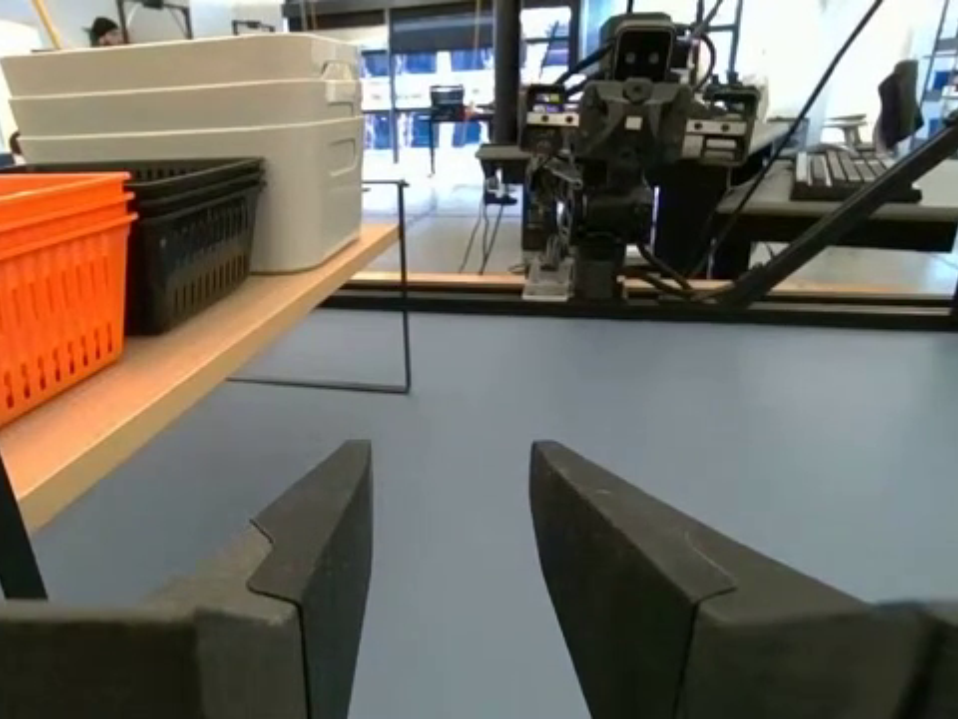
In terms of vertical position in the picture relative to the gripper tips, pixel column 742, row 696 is further down.
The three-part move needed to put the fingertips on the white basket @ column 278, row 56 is 0.07 metres to the left, 0.09 metres up and 0.28 metres forward.
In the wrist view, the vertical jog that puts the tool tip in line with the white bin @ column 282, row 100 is 0.07 metres up.
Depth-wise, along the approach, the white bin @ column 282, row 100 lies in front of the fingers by 0.28 metres.
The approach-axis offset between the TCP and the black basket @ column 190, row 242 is 0.20 metres.
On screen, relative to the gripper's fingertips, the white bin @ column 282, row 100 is higher.
